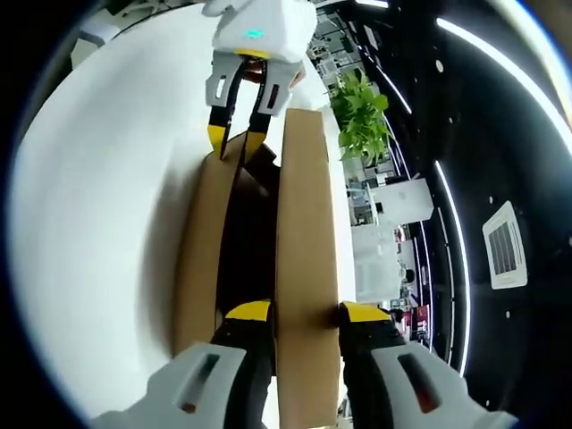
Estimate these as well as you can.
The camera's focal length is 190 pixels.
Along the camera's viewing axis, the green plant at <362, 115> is 0.559m out.
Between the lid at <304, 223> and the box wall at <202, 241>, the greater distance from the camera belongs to the box wall.
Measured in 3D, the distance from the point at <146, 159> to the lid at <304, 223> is 0.203m.
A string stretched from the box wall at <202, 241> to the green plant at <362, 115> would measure 0.626m.
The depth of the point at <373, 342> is 0.062m.
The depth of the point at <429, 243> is 4.653m.
